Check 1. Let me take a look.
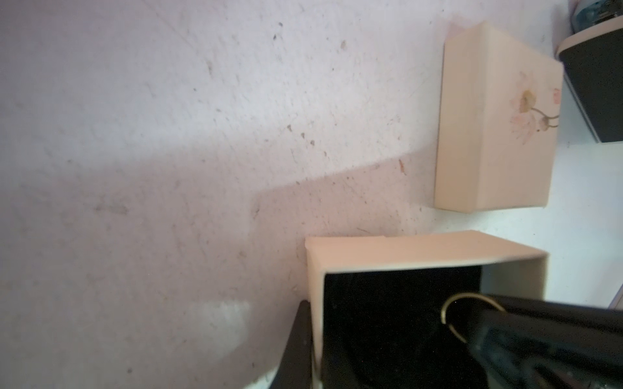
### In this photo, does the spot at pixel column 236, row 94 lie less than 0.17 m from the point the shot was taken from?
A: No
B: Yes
B

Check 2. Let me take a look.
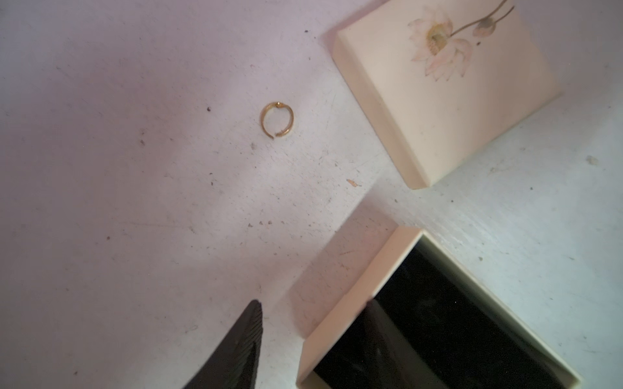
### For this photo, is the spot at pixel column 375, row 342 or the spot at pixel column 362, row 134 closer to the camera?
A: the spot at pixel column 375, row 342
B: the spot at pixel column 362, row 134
A

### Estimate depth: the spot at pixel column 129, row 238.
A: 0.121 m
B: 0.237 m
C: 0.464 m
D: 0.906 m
A

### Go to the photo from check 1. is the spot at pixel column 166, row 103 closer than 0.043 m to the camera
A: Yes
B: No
B

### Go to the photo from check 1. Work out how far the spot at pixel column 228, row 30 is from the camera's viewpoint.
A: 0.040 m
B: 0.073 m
B

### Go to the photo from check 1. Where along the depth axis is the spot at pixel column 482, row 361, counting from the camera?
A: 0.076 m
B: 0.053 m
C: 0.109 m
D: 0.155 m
A

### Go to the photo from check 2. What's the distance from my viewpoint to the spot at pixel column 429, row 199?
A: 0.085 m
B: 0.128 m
B

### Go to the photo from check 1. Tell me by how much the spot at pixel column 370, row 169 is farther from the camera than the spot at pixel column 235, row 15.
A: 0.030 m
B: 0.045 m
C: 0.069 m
A

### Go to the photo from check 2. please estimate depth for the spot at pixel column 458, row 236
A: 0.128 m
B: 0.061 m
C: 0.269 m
A

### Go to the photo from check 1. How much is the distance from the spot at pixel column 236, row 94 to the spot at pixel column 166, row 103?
0.022 m

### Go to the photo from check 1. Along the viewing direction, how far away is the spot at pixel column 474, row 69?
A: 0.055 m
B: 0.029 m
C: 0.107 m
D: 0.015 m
C

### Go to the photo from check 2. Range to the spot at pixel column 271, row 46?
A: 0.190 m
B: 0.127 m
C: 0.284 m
B

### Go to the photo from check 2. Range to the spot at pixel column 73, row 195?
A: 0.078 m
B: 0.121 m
B

